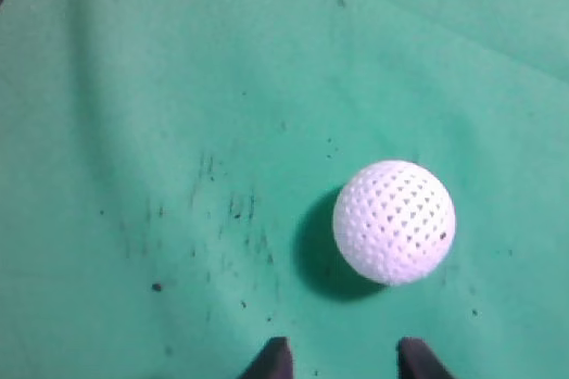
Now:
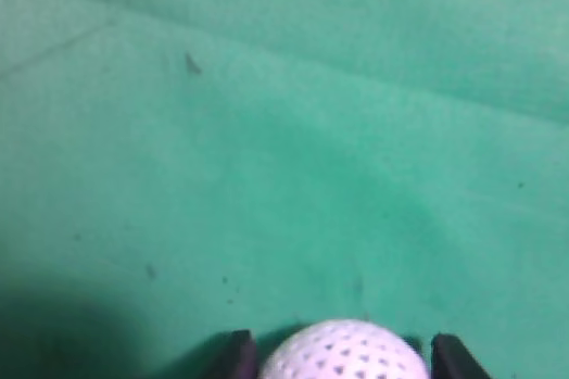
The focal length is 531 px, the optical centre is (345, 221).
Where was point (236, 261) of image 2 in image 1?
[339, 129]
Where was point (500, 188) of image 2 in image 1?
[515, 113]
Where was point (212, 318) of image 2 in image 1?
[315, 165]
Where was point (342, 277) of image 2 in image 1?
[404, 154]
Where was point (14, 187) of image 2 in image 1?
[216, 55]
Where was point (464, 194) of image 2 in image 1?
[492, 113]
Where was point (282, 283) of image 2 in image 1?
[365, 150]
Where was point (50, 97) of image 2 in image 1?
[253, 4]
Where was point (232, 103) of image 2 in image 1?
[360, 28]
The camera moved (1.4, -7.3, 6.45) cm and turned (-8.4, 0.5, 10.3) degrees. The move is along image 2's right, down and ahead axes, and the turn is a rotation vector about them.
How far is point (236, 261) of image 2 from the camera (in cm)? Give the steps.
In image 1: (339, 129)
Lens distortion: small
With the camera's turn undone = (339, 129) rotated by (8.4, -0.5, -10.3) degrees = (310, 50)
Shift in y = 50 − 261 = -211 px
Pixels from centre = 50 − 221 = -171 px
Depth = (focal length × move down − pixels from centre × move ahead) ÷ shift = (531 × (-7.3) − (-171) × 6.45) ÷ (-211) = (-3876.3 − (-1102.95)) ÷ (-211) = -2773.35 ÷ (-211) = 13.1 cm
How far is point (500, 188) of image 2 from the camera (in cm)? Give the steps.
In image 1: (515, 113)
Lens distortion: small
With the camera's turn undone = (515, 113) rotated by (8.4, -0.5, -10.3) degrees = (487, -1)
Shift in y = -1 − 188 = -189 px
Pixels from centre = -1 − 221 = -222 px
Depth = (focal length × move down − pixels from centre × move ahead) ÷ shift = (531 × (-7.3) − (-222) × 6.45) ÷ (-189) = (-3876.3 − (-1431.9)) ÷ (-189) = -2444.4 ÷ (-189) = 12.9 cm
